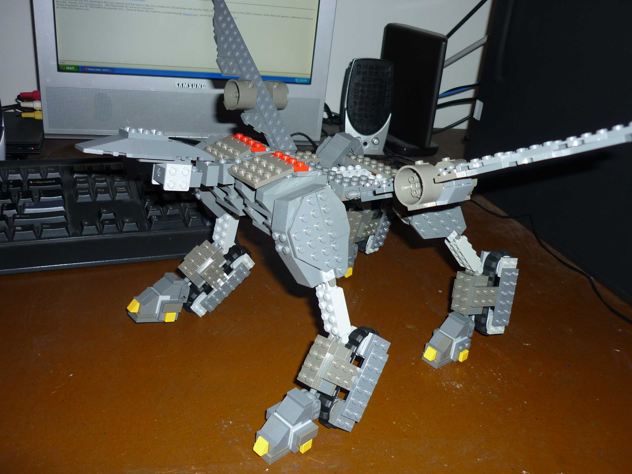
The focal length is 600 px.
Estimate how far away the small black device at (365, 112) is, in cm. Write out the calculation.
Opposite edges: (373, 58), (365, 154)
Actual span ≈ 16.2 cm
Span in pixels = √((373 − 365)² + (154 − 58)²) = 96 px
Depth = focal length × actual span ÷ span in pixels = 600 × 16.2 ÷ 96 = 101.2 cm
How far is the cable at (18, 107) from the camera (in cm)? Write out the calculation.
Opposite edges: (2, 107), (33, 107)
Actual span ≈ 4.8 cm
Span in pixels = 33 − 2 = 31 px
Depth = focal length × actual span ÷ span in pixels = 600 × 4.8 ÷ 31 = 92.9 cm
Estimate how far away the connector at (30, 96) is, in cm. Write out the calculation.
Opposite edges: (17, 97), (40, 95)
Actual span ≈ 3.5 cm
Span in pixels = √((40 − 17)² + (97 − 95)²) = 23 px
Depth = focal length × actual span ÷ span in pixels = 600 × 3.5 ÷ 23 = 91.3 cm
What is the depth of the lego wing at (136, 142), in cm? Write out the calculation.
Opposite edges: (76, 144), (214, 159)
Actual span ≈ 7.9 cm
Span in pixels = √((214 − 76)² + (159 − 144)²) = 139 px
Depth = focal length × actual span ÷ span in pixels = 600 × 7.9 ÷ 139 = 34.1 cm
